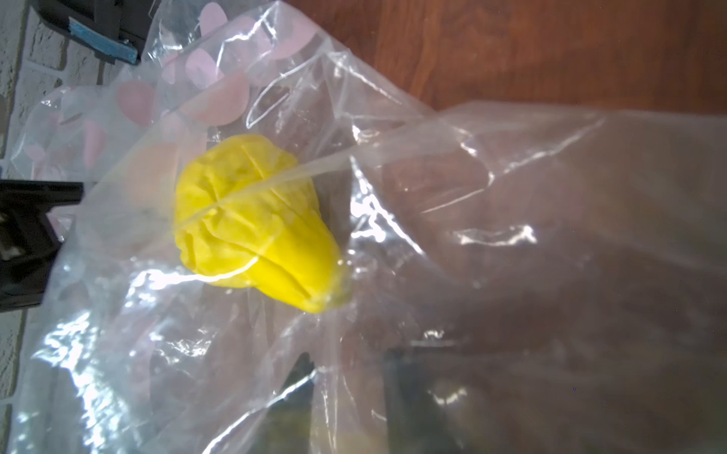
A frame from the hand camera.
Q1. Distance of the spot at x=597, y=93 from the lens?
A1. Around 2.5 in.

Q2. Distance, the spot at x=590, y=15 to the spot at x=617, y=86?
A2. Around 0.8 in.

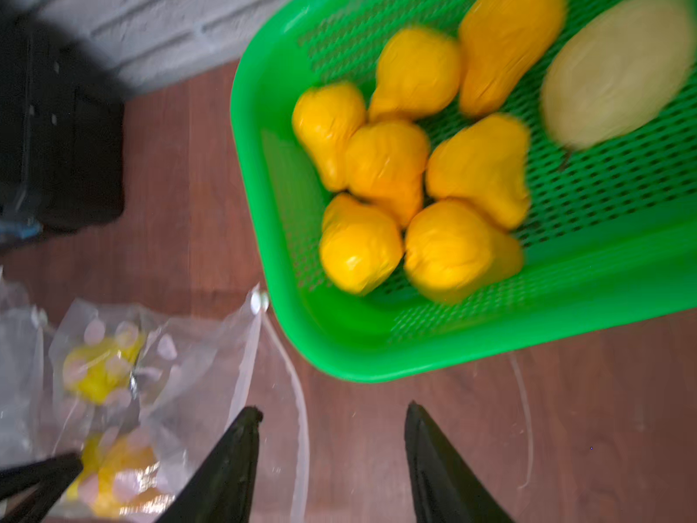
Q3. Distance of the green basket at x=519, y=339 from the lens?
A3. Around 6.2 in.

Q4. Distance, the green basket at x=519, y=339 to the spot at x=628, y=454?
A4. Around 6.2 in.

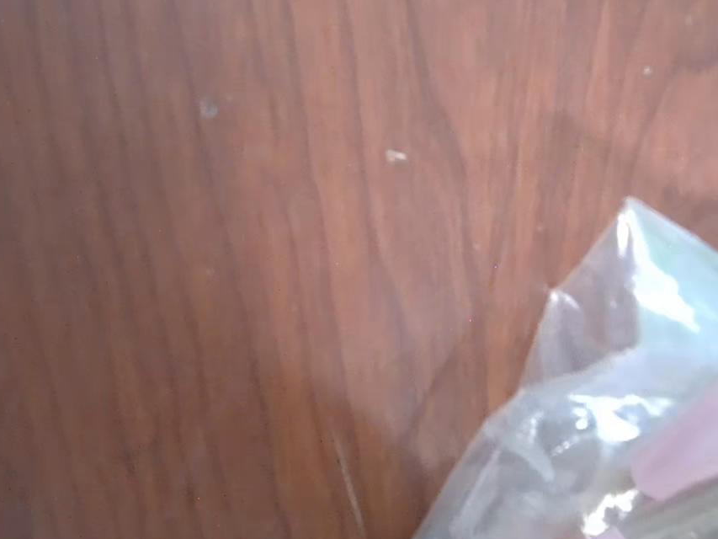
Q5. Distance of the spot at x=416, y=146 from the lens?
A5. Around 3.3 in.

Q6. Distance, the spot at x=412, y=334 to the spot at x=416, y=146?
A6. Around 1.1 in.

